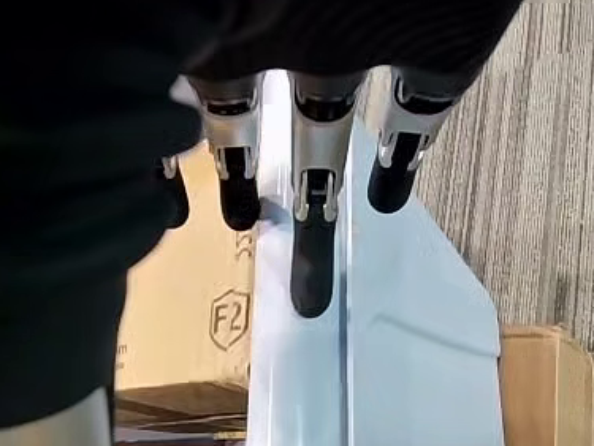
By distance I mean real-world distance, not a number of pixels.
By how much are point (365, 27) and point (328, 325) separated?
10.0 centimetres

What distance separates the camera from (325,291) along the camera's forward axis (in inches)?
5.93

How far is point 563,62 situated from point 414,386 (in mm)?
698

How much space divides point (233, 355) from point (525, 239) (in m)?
0.570

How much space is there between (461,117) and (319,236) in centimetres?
72.5

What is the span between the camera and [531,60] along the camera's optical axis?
2.562ft

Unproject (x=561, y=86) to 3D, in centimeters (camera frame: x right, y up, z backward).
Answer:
(36.2, 18.3, -73.3)

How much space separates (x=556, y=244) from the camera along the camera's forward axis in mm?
634

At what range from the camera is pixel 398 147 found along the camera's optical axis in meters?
0.134

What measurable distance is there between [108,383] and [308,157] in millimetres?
84

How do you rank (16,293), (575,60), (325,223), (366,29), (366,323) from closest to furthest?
(16,293) → (366,29) → (325,223) → (366,323) → (575,60)

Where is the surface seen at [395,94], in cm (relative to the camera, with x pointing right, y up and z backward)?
(2.2, 2.8, -11.9)

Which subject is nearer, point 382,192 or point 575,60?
point 382,192

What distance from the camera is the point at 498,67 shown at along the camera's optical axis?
811mm

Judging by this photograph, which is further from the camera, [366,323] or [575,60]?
[575,60]

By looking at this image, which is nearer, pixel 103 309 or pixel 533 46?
pixel 103 309

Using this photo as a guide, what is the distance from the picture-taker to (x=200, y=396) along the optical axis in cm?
21.4

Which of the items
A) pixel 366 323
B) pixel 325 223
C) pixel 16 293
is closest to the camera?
pixel 16 293

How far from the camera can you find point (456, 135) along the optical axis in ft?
2.620

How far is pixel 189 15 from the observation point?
5.5 centimetres

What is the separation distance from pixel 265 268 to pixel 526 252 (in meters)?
0.577

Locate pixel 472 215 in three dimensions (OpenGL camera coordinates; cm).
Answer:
(24.7, 0.8, -71.9)

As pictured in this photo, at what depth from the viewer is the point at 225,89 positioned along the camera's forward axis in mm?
117
